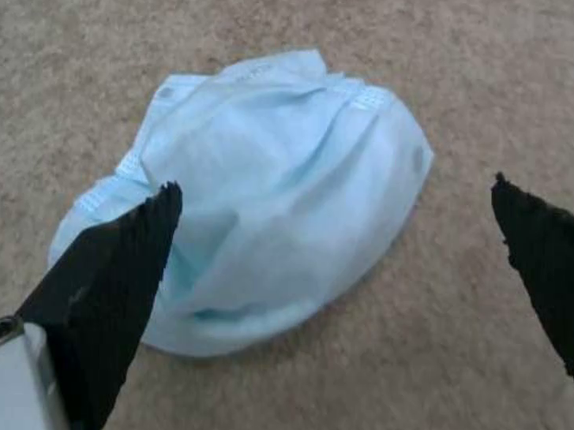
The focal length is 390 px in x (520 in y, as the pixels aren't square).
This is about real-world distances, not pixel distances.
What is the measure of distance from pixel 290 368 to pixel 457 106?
0.094 metres

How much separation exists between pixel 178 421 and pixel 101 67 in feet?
0.407

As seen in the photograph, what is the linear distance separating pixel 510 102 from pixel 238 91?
0.100 meters

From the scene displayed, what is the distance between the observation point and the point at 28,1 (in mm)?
205

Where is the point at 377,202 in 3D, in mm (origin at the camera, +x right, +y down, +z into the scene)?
(30, -3, 125)

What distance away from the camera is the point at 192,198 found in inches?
4.84

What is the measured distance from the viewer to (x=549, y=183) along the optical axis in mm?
124

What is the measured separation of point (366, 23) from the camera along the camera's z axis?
164 mm

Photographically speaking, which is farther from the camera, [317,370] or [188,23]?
[188,23]

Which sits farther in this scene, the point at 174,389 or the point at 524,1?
the point at 524,1

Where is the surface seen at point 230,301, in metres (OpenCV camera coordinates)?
(-0.018, 0.020, 0.122)

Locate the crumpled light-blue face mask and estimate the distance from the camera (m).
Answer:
(268, 207), 0.118 m

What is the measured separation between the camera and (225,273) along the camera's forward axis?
11.9 cm

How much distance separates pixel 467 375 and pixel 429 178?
51 mm

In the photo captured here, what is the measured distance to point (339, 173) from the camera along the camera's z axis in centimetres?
12.3

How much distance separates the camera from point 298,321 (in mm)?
124

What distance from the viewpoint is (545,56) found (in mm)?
142

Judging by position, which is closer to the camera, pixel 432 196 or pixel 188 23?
pixel 432 196
